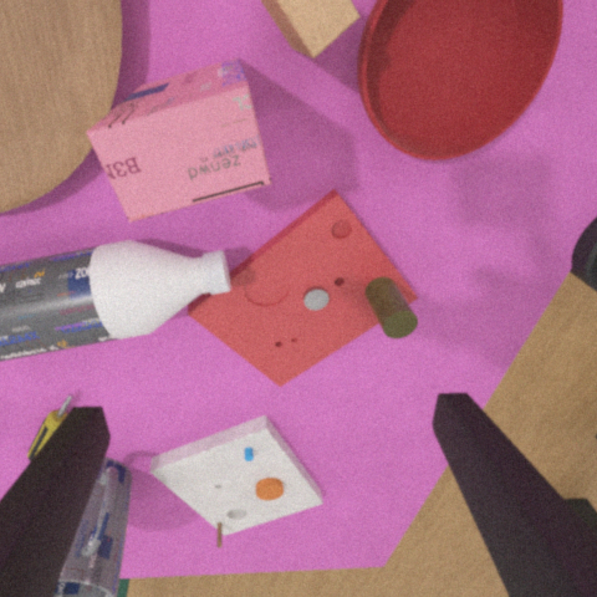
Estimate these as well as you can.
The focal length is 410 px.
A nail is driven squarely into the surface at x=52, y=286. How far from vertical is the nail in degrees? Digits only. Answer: 49
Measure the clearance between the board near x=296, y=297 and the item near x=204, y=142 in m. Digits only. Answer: 0.074
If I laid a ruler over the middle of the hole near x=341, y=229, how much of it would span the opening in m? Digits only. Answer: 0.016
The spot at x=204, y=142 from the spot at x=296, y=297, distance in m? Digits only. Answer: 0.198
